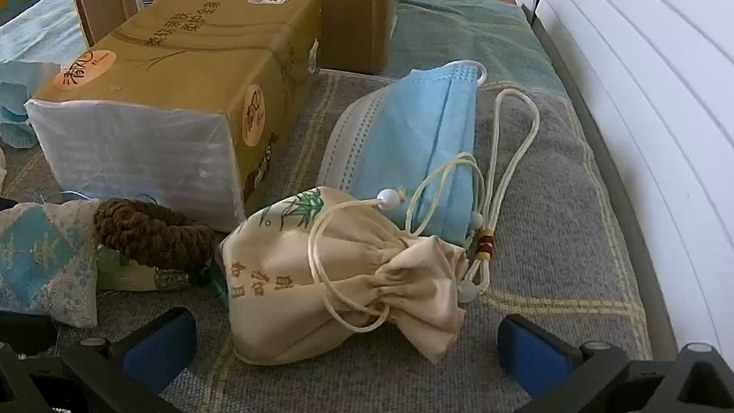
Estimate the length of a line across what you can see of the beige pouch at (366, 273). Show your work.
True span ≈ 6.9 cm
Endpoints: (227, 277), (464, 271)
Apparent span = √((464 − 227)² + (277 − 271)²) = 237 px
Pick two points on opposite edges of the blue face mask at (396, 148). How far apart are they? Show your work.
True span ≈ 5.5 cm
Endpoints: (329, 144), (472, 153)
Apparent span = √((472 − 329)² + (153 − 144)²) = 143 px
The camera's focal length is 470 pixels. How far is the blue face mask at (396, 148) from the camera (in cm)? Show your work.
Depth = focal length × true span ÷ apparent span = 470 × 5.5 ÷ 143 = 18.1 cm
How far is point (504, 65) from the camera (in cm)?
29.1
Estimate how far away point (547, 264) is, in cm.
17.2
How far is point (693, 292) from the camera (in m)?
0.149
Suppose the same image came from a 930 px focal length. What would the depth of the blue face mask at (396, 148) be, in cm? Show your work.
Depth = focal length × true span ÷ apparent span = 930 × 5.5 ÷ 143 = 35.8 cm
